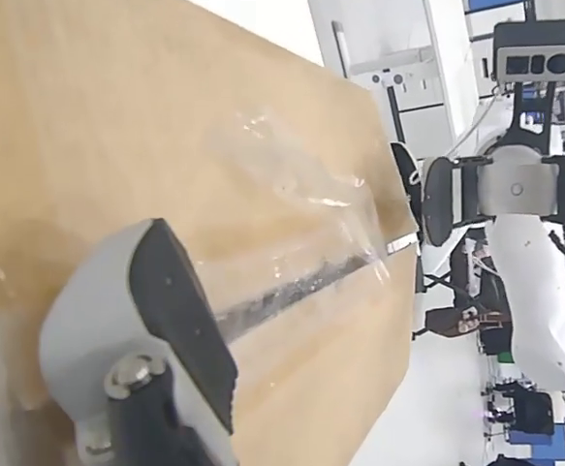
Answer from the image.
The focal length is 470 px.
Operator: Quick one: depth of point (147, 391)?
Robot: 8.2 centimetres
Operator: I'd like the distance from the camera to point (87, 368).
Robot: 9.0 centimetres
Operator: Along the viewing direction, how far away is point (330, 6)?
Robot: 244.3 centimetres
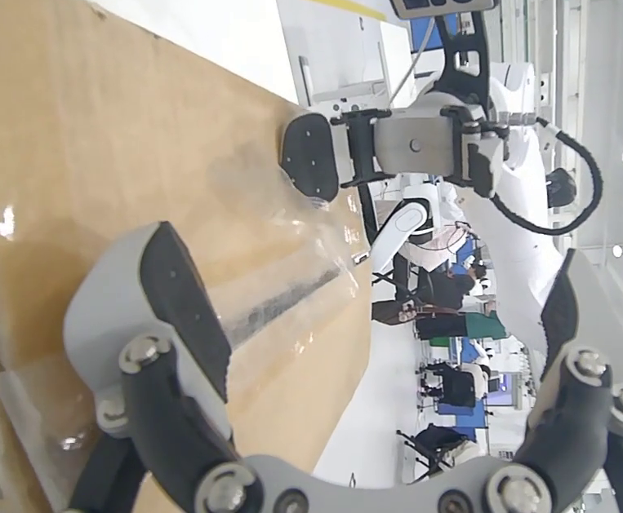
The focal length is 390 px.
Operator: Quick one: depth of point (229, 37)?
Robot: 48.6 centimetres
Operator: I'd like the distance from the camera to point (5, 281).
Robot: 9.9 centimetres
Operator: Along the viewing direction, how far away is point (109, 207)?
Robot: 12.9 centimetres
